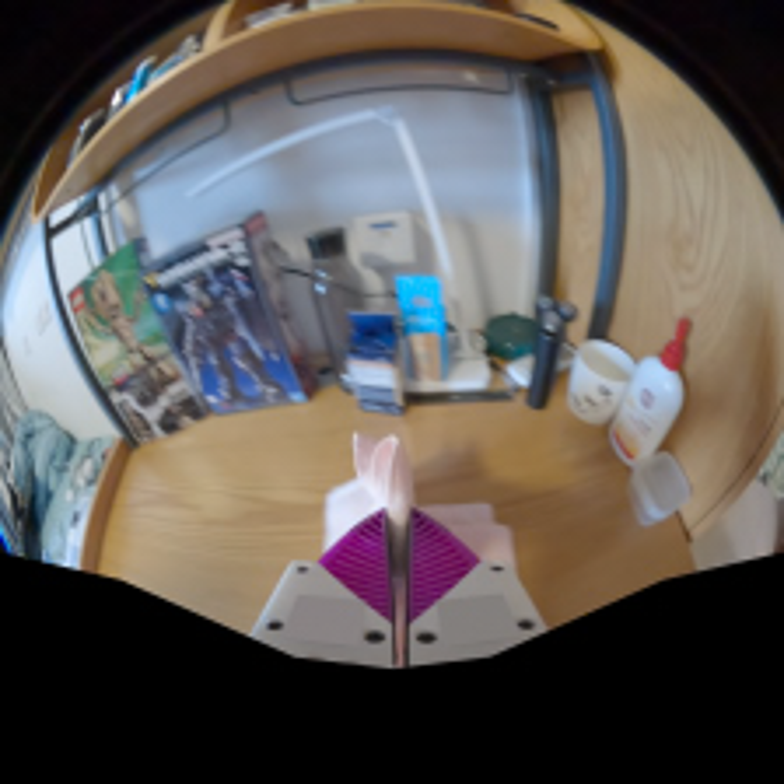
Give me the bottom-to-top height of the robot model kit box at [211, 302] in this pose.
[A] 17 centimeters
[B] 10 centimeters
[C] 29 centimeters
[C] 29 centimeters

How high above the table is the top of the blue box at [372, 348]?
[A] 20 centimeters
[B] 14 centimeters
[B] 14 centimeters

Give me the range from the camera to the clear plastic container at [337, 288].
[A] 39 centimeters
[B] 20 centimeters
[A] 39 centimeters

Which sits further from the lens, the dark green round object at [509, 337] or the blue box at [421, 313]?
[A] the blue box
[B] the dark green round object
[B] the dark green round object

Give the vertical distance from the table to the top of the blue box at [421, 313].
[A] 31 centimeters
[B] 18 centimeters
[B] 18 centimeters

